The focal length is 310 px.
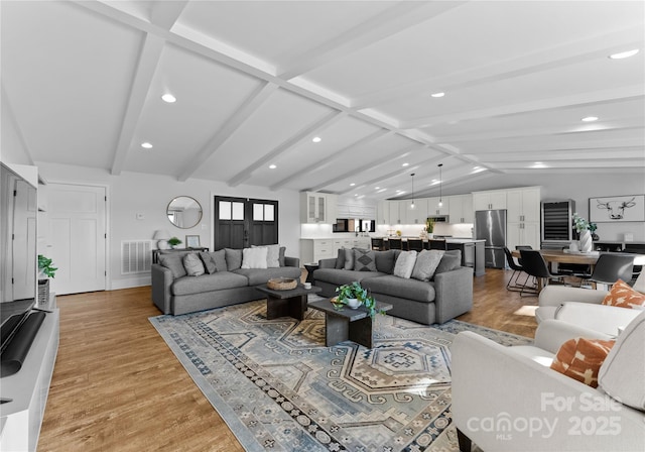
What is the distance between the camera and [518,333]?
3.37 m

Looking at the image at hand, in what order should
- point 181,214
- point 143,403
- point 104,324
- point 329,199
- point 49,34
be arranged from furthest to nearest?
point 329,199, point 181,214, point 104,324, point 49,34, point 143,403

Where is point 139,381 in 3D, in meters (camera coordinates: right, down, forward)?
(-1.40, 1.19, 2.37)

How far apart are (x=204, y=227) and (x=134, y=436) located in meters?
5.60

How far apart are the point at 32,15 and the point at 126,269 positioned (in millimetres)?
4717

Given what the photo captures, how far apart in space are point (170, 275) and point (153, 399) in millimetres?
2266

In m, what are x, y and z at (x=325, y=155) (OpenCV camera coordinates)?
(0.05, -1.42, 6.29)

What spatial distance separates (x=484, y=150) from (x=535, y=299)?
9.76ft

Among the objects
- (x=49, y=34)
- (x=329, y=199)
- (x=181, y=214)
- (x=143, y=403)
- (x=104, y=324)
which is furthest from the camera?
(x=329, y=199)

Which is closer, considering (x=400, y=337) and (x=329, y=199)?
(x=400, y=337)

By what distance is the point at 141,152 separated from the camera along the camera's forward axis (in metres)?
5.20

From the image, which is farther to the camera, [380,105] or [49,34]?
[380,105]

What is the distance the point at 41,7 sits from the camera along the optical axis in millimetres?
2248

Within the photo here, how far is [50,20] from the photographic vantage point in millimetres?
2367

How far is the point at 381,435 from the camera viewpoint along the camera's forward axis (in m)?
1.75

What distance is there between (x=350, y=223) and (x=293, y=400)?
8022 mm

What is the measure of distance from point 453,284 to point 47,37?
15.2 ft

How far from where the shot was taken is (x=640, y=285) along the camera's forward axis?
8.06ft

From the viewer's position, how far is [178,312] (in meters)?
4.04

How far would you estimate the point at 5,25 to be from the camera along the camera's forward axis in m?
2.33

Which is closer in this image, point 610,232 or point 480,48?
point 480,48

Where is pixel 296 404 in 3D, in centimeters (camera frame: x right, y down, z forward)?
(-17, 118, 206)

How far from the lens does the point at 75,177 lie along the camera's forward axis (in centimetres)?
545
